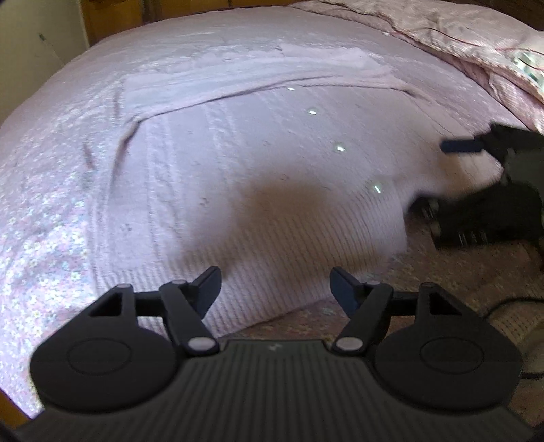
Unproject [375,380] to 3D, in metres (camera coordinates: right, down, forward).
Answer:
(0.023, 0.039, 0.046)

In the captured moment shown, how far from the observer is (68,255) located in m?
0.159

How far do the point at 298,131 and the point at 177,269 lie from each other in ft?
0.592

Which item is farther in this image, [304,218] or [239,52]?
[239,52]

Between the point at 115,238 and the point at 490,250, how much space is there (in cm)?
33.1

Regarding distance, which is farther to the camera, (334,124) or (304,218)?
(334,124)

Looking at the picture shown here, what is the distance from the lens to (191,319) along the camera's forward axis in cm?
7.2

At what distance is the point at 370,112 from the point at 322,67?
0.164 metres

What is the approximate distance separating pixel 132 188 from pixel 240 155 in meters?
0.106

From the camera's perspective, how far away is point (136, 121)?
0.273 meters

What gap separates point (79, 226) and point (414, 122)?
39.4 centimetres

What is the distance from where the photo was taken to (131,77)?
377 mm

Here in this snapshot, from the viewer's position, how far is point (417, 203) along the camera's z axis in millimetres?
185

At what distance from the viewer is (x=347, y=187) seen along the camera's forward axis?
20.7 cm

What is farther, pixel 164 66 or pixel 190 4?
pixel 190 4

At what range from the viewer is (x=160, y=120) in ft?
0.899

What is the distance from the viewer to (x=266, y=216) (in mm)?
189

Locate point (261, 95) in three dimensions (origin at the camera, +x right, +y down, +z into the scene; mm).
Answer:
(-18, -155, 310)

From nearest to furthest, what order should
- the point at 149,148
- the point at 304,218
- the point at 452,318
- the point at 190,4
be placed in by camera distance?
the point at 452,318 < the point at 304,218 < the point at 149,148 < the point at 190,4

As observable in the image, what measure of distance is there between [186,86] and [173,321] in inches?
14.32

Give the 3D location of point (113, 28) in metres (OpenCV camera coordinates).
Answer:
(-2.027, -2.291, 2.024)

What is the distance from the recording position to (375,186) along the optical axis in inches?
8.14

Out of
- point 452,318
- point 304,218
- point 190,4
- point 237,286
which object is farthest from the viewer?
point 190,4
